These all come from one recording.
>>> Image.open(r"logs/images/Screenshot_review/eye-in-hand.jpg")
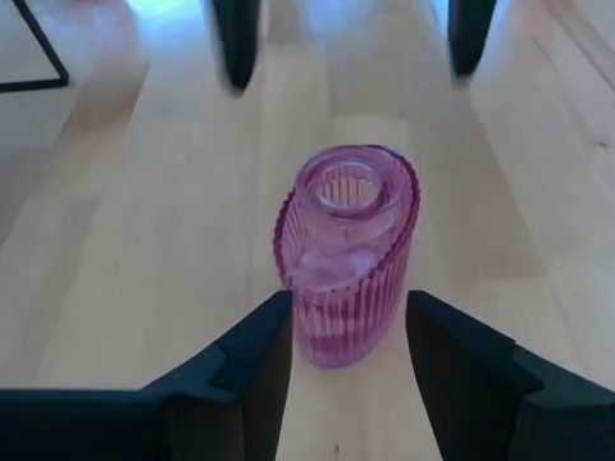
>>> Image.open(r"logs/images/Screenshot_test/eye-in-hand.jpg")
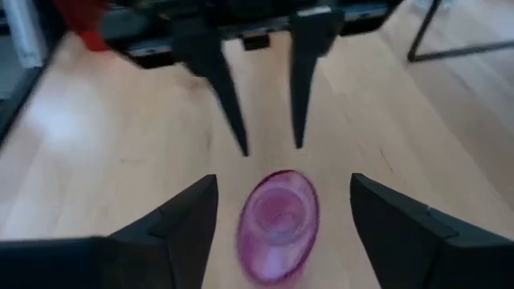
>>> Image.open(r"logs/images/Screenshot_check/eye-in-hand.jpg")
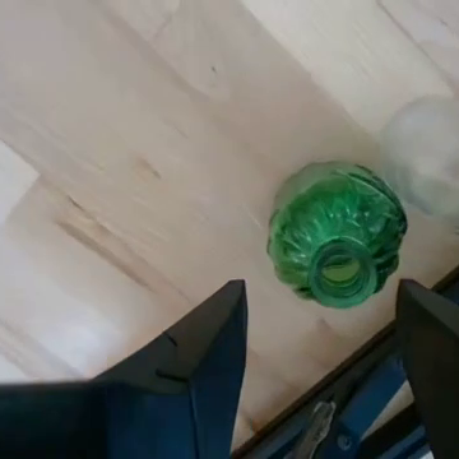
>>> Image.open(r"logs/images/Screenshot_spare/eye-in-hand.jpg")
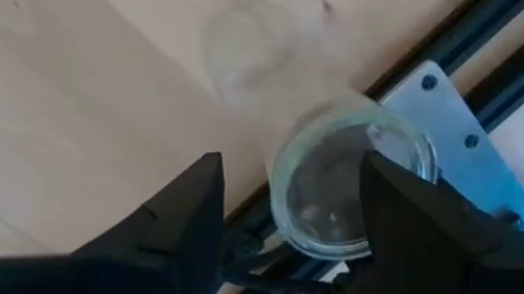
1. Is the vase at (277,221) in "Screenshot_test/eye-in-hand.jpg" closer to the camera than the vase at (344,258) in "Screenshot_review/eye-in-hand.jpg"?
no
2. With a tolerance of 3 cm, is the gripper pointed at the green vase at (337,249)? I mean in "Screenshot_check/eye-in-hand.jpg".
yes
